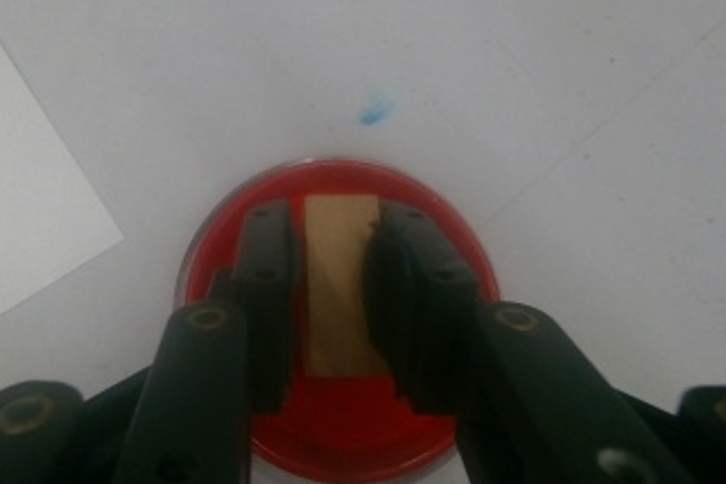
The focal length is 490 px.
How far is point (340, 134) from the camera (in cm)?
14.6
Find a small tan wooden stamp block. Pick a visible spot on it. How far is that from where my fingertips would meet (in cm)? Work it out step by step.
Where the fingertips would meet: at (332, 256), depth ≈ 11.2 cm
Small tan wooden stamp block: at (340, 286), depth ≈ 9.4 cm
Forward = object depth - fingertip depth = 9.4 - 11.2 = -1.8 cm
Right of the fingertips ≈ 0.0 cm
Down from the fingertips ≈ 0.5 cm
Total distance = √(forward² + right² + down²) = √((-1.8)² + 0.0² + 0.5²) = 1.9 cm
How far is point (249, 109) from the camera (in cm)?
14.5
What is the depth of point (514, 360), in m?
0.062
